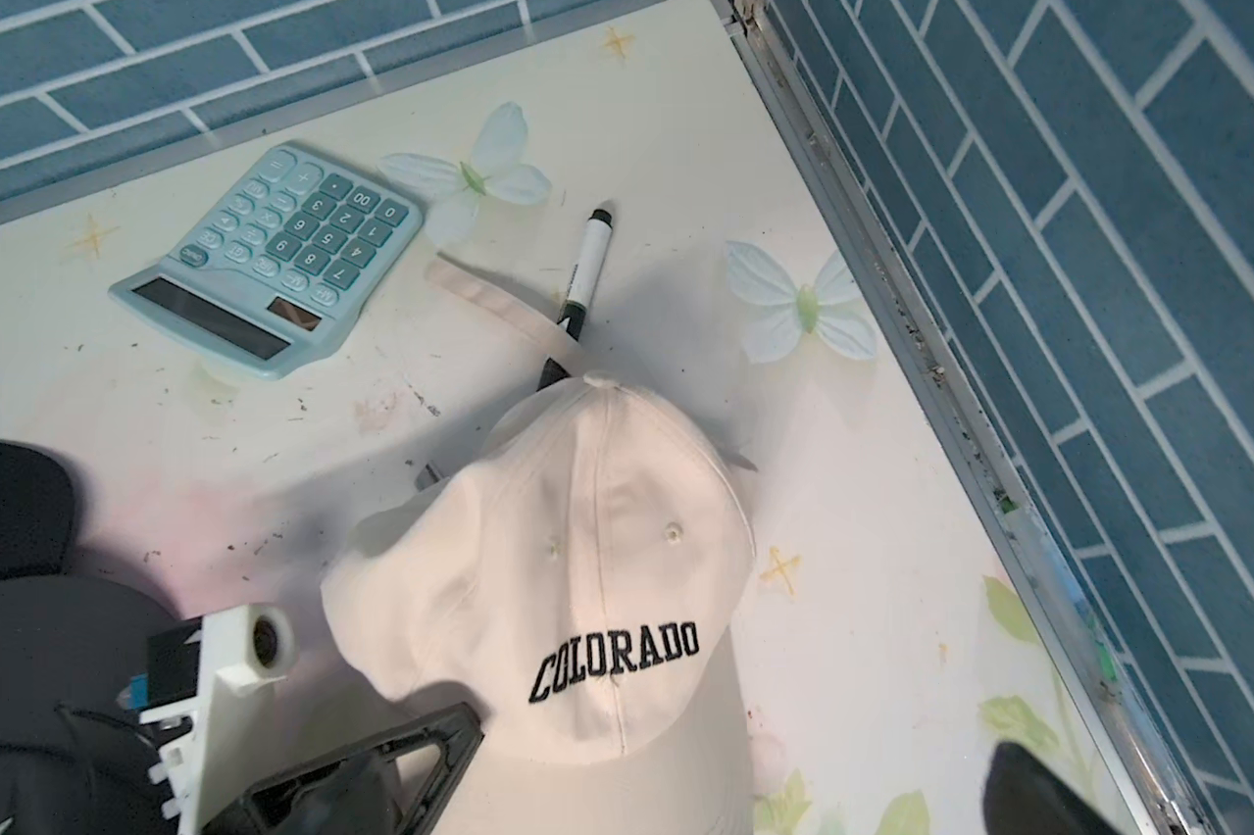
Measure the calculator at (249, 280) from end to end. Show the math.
Real size ≈ 14.9 cm
Endpoints: (203, 350), (330, 161)
Apparent size = √((330 - 203)² + (350 - 161)²) = 228 px
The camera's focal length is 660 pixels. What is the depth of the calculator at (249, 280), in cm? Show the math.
Depth = focal length · real size / apparent size = 660 · 14.9 / 228 = 43.1 cm
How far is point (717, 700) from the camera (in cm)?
35.3
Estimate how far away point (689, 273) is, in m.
0.45
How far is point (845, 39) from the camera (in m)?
0.47
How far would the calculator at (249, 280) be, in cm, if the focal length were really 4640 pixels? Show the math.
Depth = focal length · real size / apparent size = 4640 · 14.9 / 228 = 303.2 cm
